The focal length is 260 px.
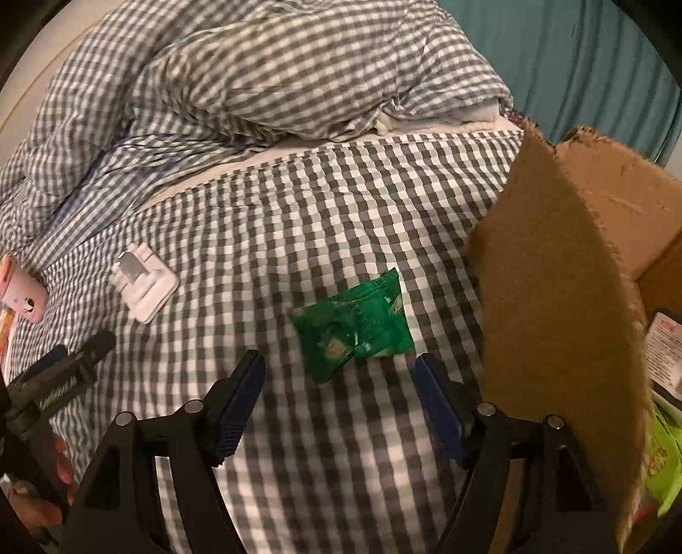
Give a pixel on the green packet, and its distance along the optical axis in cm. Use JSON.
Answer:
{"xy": [354, 324], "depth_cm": 17.2}

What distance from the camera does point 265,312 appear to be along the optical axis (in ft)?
0.688

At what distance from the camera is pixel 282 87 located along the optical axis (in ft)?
0.714

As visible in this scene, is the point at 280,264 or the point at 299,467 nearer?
the point at 299,467

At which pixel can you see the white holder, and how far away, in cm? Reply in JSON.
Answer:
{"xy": [143, 281], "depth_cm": 21.8}

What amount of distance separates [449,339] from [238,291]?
18.1cm

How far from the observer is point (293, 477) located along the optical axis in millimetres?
146

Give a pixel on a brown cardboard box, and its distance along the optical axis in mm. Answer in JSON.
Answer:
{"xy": [554, 277], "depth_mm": 80}

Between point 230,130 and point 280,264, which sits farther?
point 230,130

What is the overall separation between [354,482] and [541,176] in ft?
0.671

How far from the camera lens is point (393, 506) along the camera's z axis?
126mm

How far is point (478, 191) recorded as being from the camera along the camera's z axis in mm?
241

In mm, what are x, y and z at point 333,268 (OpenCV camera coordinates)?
(-6, -15, 222)

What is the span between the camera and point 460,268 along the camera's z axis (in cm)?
21.2

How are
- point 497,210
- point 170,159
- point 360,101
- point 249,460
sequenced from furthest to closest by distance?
point 170,159
point 360,101
point 249,460
point 497,210

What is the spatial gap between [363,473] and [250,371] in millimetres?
112

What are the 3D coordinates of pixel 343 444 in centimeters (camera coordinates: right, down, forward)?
(0.2, 10.6, 15.3)

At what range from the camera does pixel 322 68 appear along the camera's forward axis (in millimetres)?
214

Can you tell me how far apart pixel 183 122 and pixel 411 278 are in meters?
0.370

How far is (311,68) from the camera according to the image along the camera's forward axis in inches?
8.29

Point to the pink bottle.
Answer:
(21,294)
